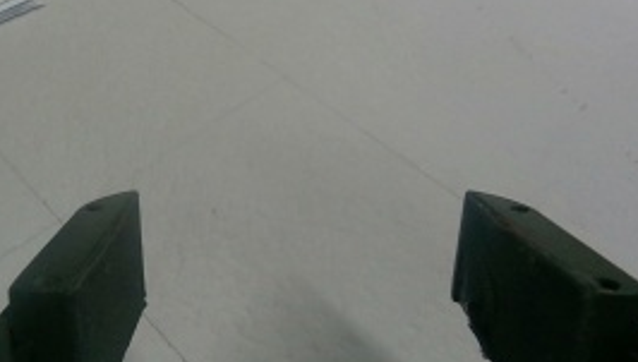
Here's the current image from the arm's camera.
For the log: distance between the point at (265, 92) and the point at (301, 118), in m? About 0.017 m
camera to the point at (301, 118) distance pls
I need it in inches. About 6.8 in
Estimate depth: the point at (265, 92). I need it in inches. About 7.0 in
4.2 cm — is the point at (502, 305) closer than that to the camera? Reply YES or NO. NO
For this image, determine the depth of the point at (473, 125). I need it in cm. About 18.5 cm
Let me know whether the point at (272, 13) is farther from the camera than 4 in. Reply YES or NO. YES
